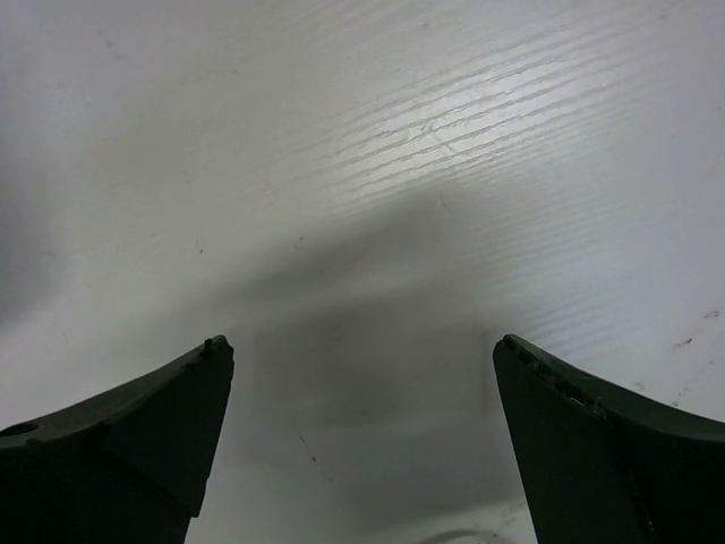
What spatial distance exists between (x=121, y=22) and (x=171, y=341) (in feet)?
0.393

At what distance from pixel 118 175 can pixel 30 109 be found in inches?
1.65

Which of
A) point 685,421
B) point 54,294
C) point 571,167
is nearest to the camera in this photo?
point 685,421

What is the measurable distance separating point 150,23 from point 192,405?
0.444ft

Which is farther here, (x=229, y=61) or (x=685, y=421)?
(x=229, y=61)

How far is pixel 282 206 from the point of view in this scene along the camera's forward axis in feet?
0.536

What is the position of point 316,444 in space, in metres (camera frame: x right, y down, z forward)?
(-0.021, 0.068, 0.178)

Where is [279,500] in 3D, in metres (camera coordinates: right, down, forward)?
(-0.037, 0.094, 0.185)

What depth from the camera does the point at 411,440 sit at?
17.3cm

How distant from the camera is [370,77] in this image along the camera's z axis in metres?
0.153

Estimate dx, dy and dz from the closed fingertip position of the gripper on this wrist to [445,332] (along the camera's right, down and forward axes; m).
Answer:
(0.031, -0.002, 0.016)

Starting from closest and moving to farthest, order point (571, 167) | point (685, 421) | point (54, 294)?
point (685, 421) < point (571, 167) < point (54, 294)

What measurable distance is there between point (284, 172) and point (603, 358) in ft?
0.437

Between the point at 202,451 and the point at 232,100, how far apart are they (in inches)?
4.62

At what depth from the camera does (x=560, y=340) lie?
0.526 ft

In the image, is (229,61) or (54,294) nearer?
(229,61)

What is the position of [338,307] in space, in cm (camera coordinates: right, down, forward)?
(-1.1, 1.2, 16.8)

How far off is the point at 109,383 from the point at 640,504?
190 millimetres

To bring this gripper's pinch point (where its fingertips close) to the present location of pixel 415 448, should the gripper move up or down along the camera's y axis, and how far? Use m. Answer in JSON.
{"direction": "down", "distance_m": 0.044}

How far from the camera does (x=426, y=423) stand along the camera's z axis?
0.562 feet

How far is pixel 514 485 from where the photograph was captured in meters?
0.172

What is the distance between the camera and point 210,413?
12.6 centimetres

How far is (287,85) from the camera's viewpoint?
15.6cm

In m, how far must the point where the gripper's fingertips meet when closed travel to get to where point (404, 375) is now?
0.030

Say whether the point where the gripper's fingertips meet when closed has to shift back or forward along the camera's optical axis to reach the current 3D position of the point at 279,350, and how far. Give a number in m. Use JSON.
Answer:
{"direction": "forward", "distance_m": 0.025}

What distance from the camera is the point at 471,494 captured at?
17.4cm
